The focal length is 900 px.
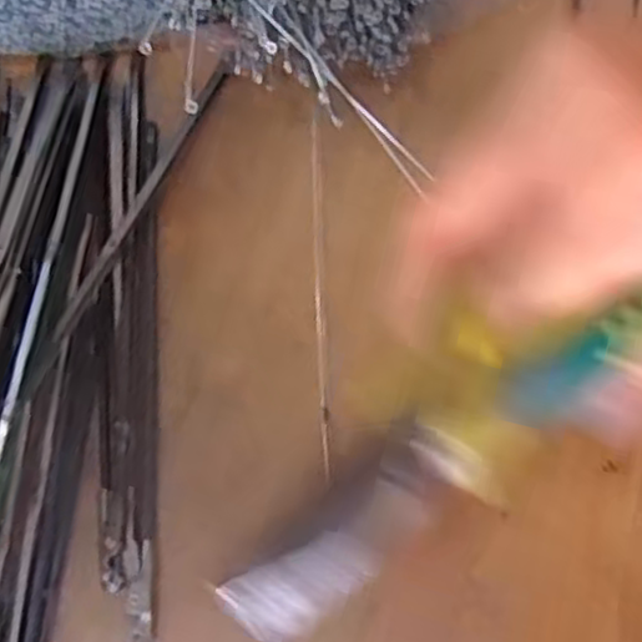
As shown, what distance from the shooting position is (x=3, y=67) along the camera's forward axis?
33.1 centimetres

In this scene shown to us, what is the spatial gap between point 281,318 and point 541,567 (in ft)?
0.351

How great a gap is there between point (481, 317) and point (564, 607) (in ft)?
0.346

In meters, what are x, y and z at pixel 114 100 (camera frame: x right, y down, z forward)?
(-0.077, -0.082, 0.326)

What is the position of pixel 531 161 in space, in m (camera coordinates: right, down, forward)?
(0.044, -0.034, 0.184)

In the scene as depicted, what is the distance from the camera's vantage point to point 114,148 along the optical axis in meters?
0.319

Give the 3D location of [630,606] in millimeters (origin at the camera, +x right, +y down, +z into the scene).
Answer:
(84, 76, 254)

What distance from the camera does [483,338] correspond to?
19.1 centimetres

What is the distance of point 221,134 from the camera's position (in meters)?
0.316

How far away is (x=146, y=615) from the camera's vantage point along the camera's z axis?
26.1 centimetres

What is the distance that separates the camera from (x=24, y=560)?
0.265m

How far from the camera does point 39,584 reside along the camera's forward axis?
265 millimetres

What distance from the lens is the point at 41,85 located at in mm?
332

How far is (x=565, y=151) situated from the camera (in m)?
0.177
